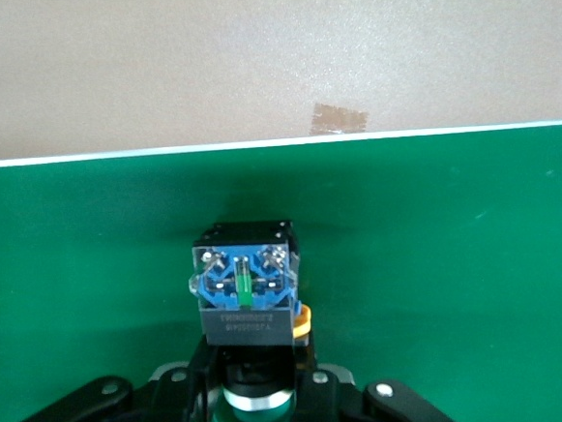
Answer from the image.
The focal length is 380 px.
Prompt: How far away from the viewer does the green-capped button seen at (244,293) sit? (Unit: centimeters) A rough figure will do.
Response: 13 cm.

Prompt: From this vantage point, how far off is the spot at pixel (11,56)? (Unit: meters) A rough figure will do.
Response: 0.21 m.

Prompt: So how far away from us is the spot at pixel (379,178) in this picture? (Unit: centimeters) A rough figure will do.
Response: 14 cm.

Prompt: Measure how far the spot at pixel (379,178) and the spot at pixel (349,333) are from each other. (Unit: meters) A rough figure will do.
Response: 0.07 m.

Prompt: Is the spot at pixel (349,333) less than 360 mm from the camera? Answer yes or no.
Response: Yes.

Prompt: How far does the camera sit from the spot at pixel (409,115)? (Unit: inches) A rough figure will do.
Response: 8 in.

